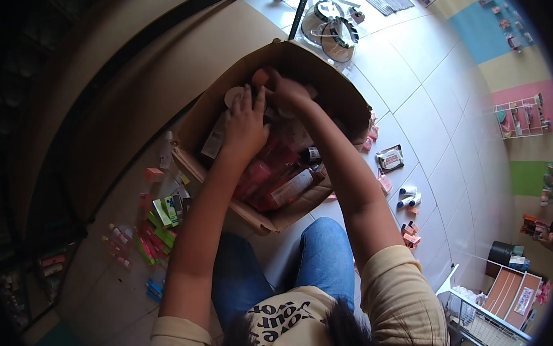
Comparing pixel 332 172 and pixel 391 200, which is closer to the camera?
pixel 332 172

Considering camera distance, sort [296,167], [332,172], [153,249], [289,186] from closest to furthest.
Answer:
1. [332,172]
2. [289,186]
3. [296,167]
4. [153,249]

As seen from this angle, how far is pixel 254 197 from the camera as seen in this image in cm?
49.8

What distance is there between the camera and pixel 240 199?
453 mm

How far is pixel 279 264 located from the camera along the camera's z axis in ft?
2.243

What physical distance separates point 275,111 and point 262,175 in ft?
0.509

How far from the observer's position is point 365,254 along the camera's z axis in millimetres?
235

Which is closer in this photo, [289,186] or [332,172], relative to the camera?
[332,172]

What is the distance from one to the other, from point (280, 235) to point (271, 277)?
0.587 feet

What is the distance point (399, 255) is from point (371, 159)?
612mm

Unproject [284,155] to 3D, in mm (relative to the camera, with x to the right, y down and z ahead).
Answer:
(19, -45, 486)

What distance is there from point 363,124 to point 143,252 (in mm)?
851

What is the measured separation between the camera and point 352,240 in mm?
274

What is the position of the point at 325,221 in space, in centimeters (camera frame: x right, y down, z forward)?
(16.1, 16.0, 61.1)

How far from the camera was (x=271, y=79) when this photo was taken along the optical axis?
0.409 meters

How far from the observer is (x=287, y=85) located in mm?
394

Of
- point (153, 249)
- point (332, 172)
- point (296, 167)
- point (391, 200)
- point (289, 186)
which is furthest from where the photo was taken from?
point (391, 200)

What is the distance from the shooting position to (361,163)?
0.299m

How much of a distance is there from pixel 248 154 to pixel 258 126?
0.061m

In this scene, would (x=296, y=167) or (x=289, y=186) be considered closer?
(x=289, y=186)

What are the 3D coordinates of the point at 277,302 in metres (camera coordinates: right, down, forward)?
(0.002, 0.239, 0.301)

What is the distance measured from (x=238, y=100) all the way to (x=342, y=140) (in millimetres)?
223

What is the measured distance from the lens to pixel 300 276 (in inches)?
20.14
